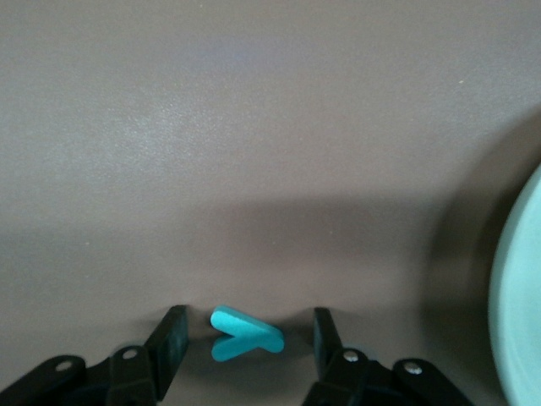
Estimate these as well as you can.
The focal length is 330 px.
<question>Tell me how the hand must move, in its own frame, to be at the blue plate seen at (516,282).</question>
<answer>Right 4 in, up 1 in, back 1 in.</answer>
